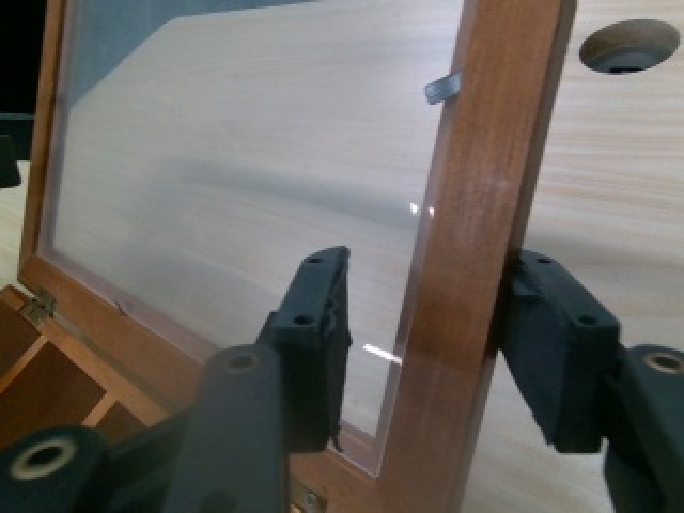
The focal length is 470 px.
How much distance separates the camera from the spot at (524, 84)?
0.080 m.

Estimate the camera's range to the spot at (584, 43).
0.259 m.

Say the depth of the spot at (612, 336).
0.067 m.

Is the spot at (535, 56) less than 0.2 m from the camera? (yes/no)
Yes.

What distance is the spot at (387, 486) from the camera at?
0.089 m.

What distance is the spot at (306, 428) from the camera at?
0.081 m.

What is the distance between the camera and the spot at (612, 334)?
0.067 m.

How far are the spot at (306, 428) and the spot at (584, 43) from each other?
0.279 m.

